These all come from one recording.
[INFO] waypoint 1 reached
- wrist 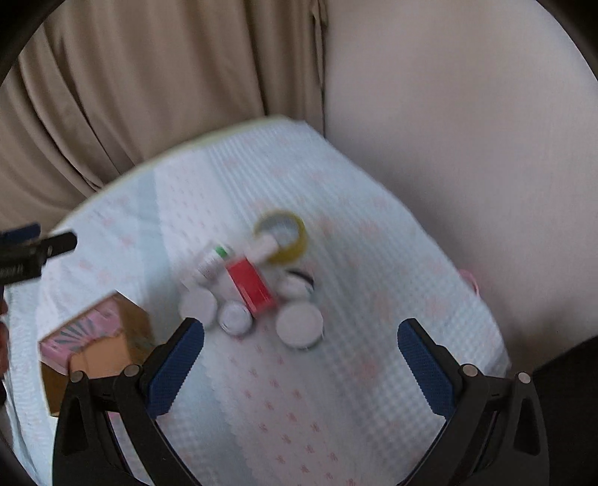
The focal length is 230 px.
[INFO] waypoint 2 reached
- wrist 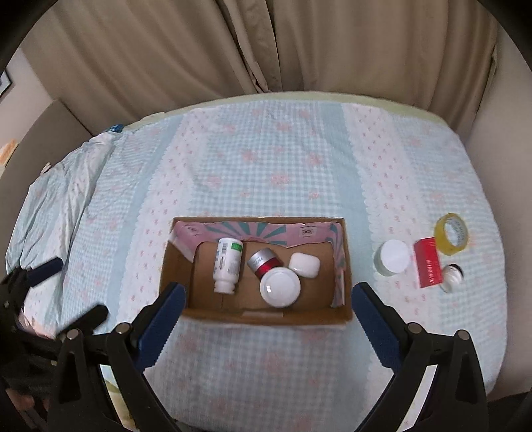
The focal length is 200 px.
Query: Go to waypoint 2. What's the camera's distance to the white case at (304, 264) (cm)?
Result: 36.6 centimetres, roughly.
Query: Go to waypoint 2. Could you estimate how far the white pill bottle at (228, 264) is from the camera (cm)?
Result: The white pill bottle at (228, 264) sits about 36.1 centimetres away.
